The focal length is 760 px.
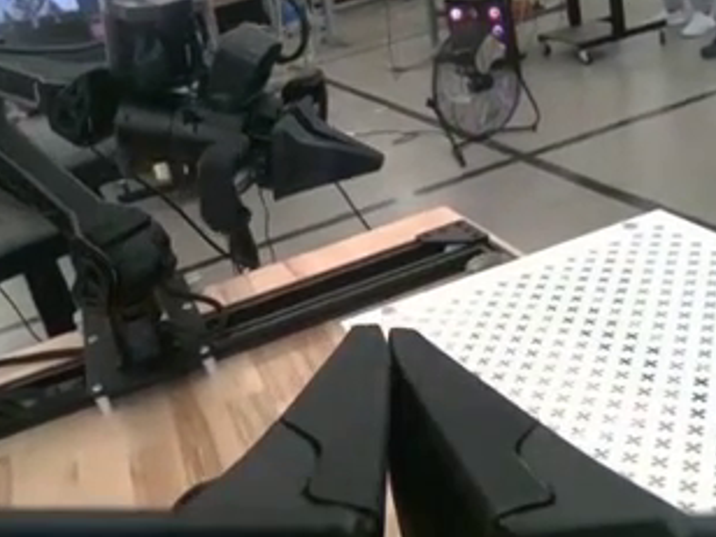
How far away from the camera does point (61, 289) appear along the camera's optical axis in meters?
1.122

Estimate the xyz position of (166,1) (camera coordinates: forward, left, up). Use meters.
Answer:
(0.519, 0.136, 0.189)

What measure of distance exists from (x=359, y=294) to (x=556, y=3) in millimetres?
4790

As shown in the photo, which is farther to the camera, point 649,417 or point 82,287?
point 82,287

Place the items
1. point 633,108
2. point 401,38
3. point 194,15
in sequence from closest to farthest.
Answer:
point 194,15
point 633,108
point 401,38

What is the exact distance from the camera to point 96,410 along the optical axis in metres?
0.715

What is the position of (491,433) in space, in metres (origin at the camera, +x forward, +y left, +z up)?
(0.073, -0.012, -0.015)

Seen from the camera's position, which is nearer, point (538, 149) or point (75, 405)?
point (75, 405)

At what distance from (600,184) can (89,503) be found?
108.92 inches

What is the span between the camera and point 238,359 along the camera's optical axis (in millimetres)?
748

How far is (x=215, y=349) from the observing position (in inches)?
29.67

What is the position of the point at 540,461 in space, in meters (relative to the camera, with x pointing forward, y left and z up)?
(0.068, -0.016, -0.017)

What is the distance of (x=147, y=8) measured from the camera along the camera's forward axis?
0.520 meters

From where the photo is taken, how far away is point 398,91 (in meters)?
4.754

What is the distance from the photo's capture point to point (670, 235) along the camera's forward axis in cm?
47.8

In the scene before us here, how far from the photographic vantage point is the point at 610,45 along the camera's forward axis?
4847 millimetres

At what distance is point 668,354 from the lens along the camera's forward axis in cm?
37.6

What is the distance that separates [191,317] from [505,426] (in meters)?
0.718

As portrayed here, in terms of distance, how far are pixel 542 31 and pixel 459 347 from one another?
502.0 cm

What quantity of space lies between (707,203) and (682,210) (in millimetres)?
104

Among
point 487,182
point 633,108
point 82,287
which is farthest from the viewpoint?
point 633,108

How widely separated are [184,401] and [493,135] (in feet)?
10.819

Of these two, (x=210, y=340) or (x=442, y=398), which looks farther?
(x=210, y=340)
